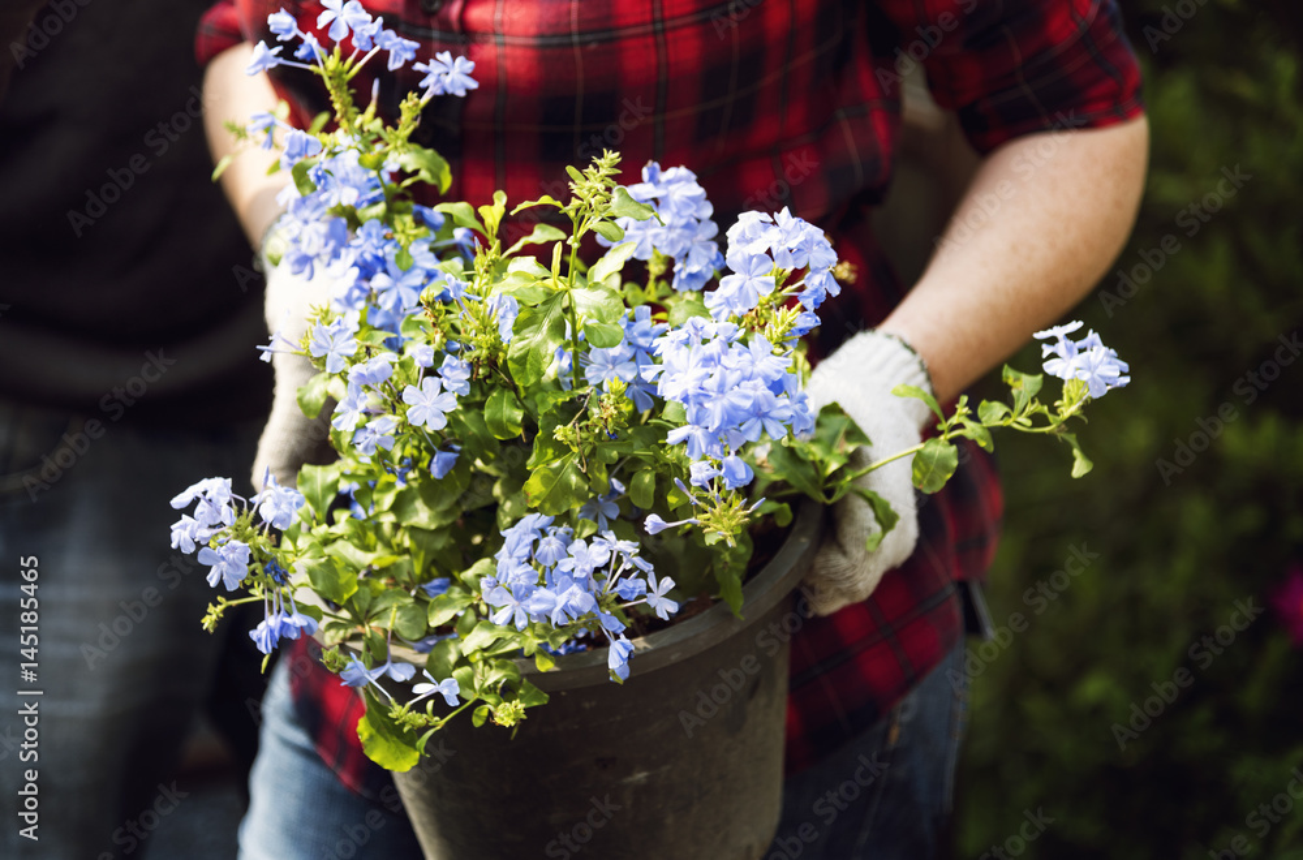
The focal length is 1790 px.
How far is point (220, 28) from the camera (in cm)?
138.0
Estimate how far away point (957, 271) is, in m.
1.22
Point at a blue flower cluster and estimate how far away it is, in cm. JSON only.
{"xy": [573, 581], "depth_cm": 95.3}
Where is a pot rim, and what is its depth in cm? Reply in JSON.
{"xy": [684, 632], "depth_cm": 100.4}
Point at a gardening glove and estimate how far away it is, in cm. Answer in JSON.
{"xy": [890, 482], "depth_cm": 110.5}
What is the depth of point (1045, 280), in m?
1.24
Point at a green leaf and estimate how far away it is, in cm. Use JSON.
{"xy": [536, 339], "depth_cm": 94.1}
